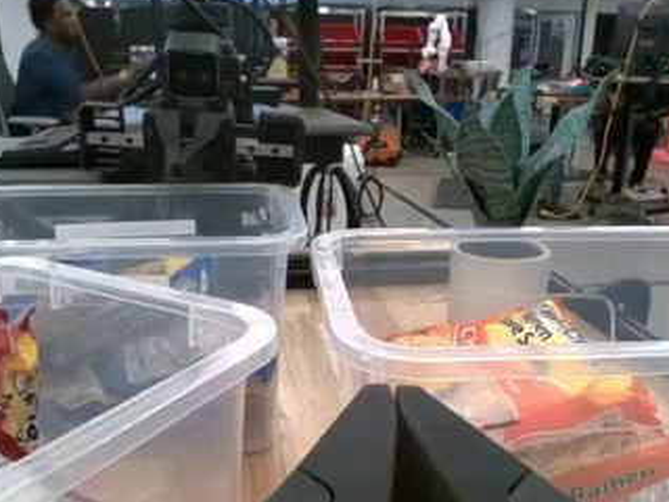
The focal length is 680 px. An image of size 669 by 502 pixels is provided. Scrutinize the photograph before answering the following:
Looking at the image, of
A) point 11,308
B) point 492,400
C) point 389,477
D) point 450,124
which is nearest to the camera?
point 389,477

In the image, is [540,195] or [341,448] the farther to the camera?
[540,195]

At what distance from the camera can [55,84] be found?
3.003 m

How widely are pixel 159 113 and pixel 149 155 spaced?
0.124ft

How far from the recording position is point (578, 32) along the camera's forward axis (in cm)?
540.4

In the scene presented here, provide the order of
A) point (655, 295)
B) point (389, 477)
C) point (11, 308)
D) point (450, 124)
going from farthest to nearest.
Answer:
point (450, 124)
point (655, 295)
point (11, 308)
point (389, 477)

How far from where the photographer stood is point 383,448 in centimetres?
7.8

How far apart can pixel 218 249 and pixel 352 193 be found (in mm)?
1163

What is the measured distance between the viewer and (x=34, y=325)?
13.12 inches

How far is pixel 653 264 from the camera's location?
0.418 meters

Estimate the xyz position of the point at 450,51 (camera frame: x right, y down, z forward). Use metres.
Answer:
(0.930, -1.593, 5.506)

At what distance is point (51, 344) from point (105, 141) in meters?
0.294

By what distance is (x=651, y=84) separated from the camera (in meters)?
4.527

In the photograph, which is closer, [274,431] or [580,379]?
[580,379]

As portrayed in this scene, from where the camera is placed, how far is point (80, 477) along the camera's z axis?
174 mm

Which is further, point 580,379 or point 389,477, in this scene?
point 580,379

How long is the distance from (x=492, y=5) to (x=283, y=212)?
218.48 inches

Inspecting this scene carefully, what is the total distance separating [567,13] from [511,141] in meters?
5.484

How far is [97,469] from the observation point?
17.8 cm

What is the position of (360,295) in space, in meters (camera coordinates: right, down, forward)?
(0.016, 0.027, 0.402)

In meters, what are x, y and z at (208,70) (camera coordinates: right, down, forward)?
(-0.106, -0.150, 0.570)

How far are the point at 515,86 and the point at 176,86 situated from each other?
11.67 inches

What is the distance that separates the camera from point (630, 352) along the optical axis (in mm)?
237
